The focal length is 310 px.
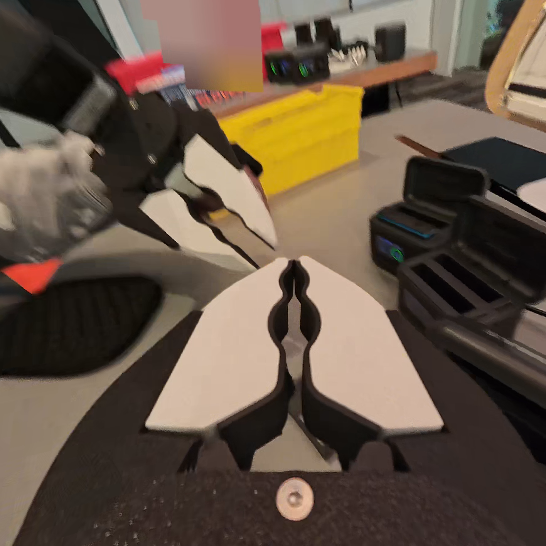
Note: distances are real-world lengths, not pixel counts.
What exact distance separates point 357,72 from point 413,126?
0.166 m

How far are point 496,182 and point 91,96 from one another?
42.3cm

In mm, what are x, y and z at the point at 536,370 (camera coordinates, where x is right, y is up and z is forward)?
(106, -39, 115)

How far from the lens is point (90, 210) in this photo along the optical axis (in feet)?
1.076

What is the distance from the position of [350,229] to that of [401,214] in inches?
4.01

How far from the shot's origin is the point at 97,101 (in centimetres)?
20.9

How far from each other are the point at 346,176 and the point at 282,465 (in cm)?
41.0

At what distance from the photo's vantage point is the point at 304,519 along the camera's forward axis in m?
0.046

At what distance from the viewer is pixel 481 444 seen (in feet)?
0.186

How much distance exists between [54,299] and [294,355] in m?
0.286

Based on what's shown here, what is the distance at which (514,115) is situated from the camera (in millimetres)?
286

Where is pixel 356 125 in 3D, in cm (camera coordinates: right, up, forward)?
(13.5, 23.1, 48.4)

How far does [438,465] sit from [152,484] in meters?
0.050

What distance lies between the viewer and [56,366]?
11.37 inches

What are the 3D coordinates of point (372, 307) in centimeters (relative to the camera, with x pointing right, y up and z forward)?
(3.2, -1.1, 9.4)

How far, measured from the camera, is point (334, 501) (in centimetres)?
4.7

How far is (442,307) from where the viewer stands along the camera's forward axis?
0.188m

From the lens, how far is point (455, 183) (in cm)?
25.0
